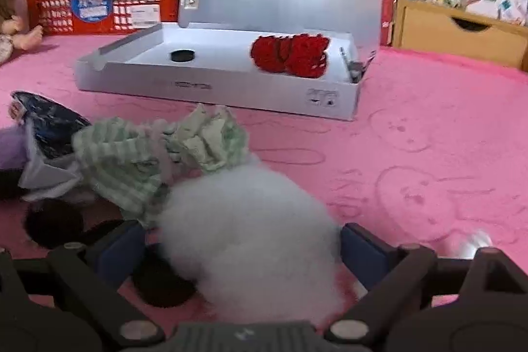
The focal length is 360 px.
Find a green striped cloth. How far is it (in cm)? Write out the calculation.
Position in the image: (157, 152)
Opposite edges: (96, 193), (221, 107)
Apparent size = √((221 − 96)² + (193 − 107)²) = 152 px
Actual size ≈ 8.2 cm
Distance = focal length × actual size / apparent size = 360 × 8.2 / 152 = 19.4 cm
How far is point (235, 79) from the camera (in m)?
0.33
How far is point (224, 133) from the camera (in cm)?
18.3
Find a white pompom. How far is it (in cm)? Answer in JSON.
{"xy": [249, 243], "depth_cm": 13.7}
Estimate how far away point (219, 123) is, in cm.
18.3
